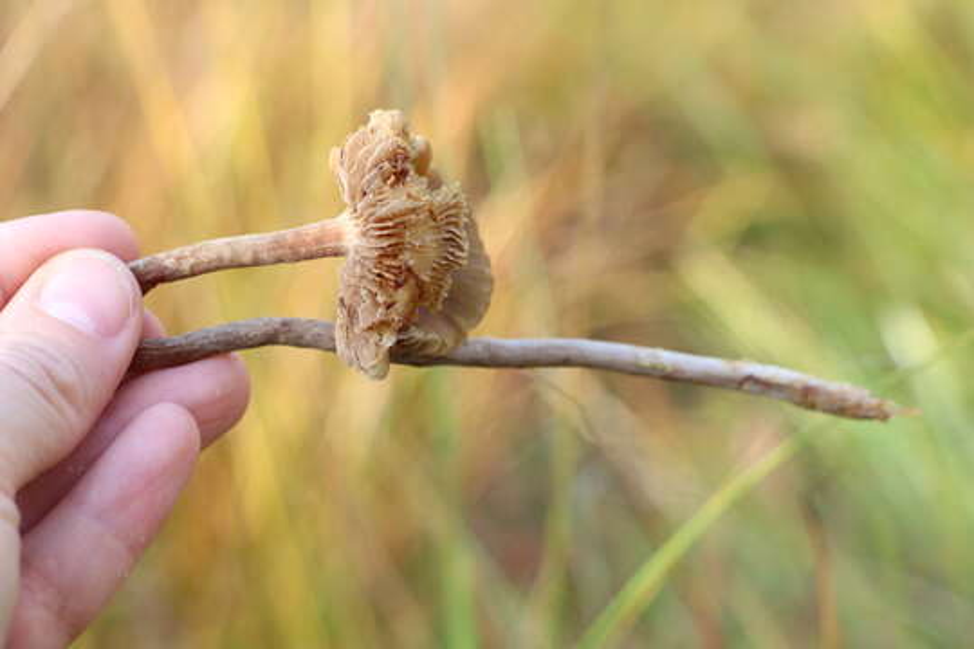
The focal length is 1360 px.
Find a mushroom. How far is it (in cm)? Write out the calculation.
Location: (381, 251)
Edges: (136, 262), (486, 255)
Size in the image = √((486 - 136)² + (262 - 255)²) = 350 px
True size ≈ 5.1 cm
Depth = focal length · true size / size in the image = 1360 · 5.1 / 350 = 19.8 cm
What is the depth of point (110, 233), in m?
0.223
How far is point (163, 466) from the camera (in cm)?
20.3
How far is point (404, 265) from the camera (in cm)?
19.5
